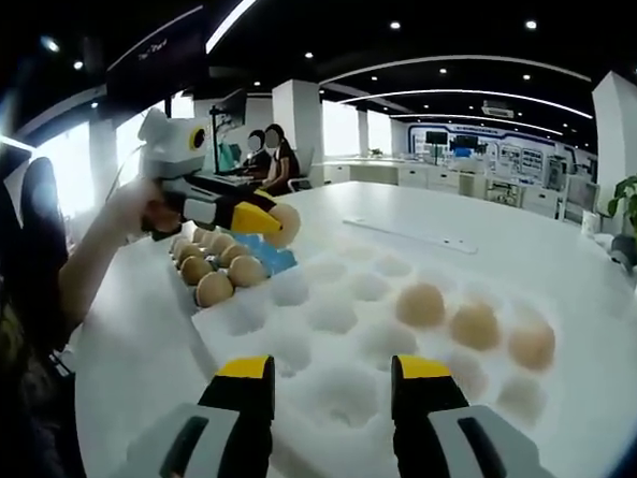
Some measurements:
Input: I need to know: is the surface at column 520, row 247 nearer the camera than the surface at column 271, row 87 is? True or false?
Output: True.
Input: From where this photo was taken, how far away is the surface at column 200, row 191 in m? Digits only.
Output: 0.20
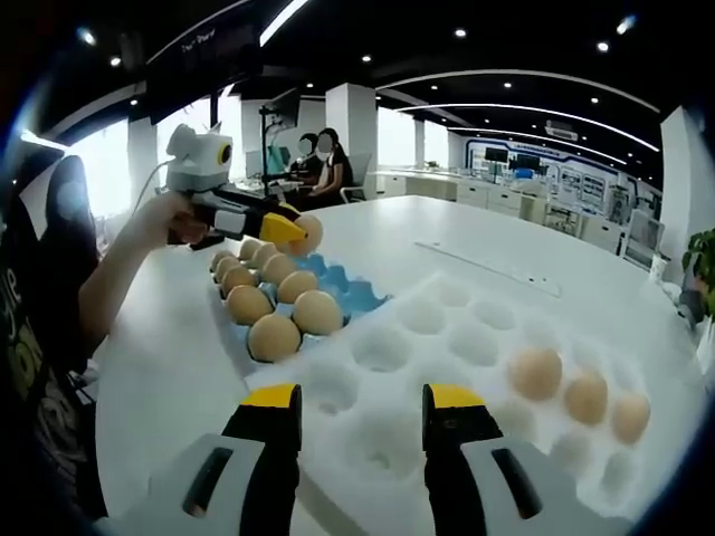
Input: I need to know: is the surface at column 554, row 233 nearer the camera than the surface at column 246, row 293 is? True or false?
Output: False.
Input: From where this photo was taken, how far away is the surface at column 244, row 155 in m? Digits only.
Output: 3.49
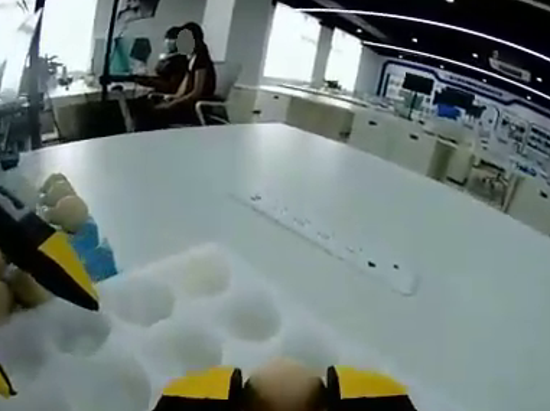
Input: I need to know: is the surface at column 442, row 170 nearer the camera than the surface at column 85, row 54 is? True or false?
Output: True.
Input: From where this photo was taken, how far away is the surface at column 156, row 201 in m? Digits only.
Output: 0.40
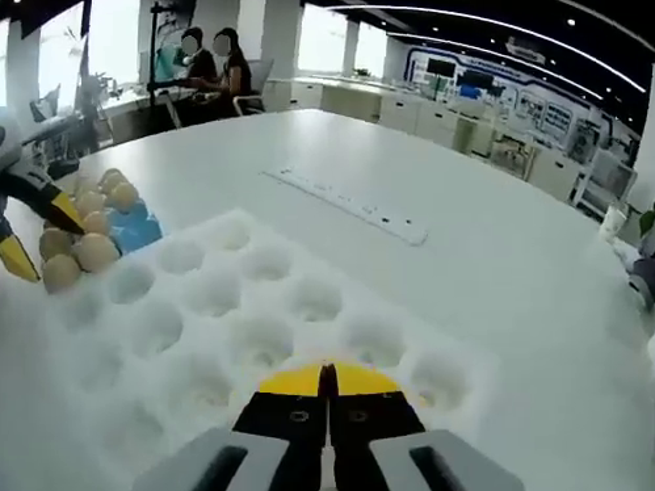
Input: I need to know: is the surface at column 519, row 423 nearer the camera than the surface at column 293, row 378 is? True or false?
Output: False.
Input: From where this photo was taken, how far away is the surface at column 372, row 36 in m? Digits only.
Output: 5.11
